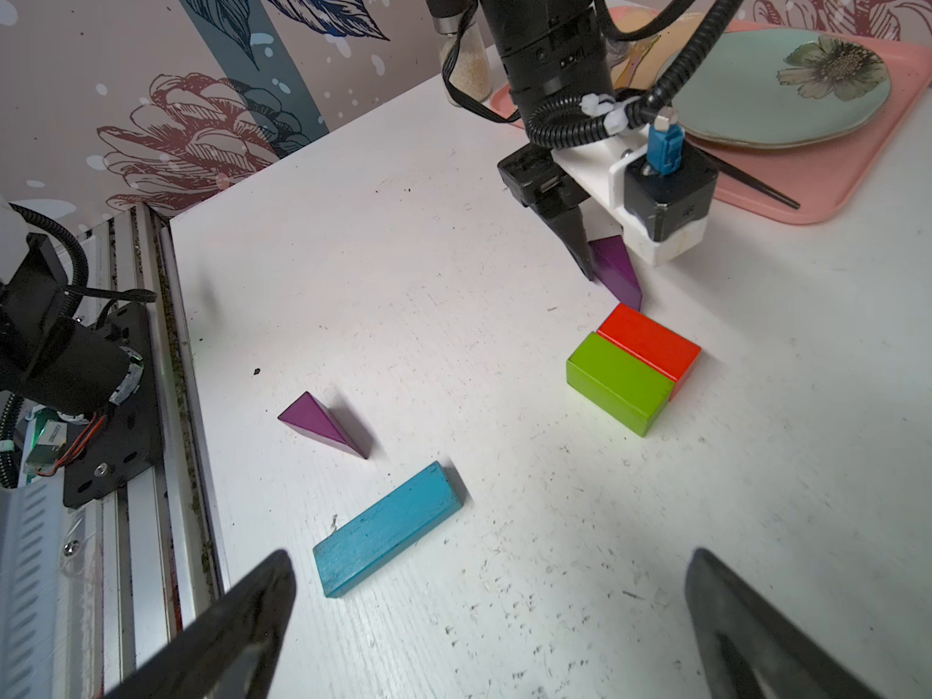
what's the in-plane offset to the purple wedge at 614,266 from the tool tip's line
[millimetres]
Right by 90 mm, up by 6 mm
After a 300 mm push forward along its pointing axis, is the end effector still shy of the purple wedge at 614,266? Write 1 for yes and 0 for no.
0
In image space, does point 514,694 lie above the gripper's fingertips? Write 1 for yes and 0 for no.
0
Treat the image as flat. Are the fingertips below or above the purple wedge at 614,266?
Below
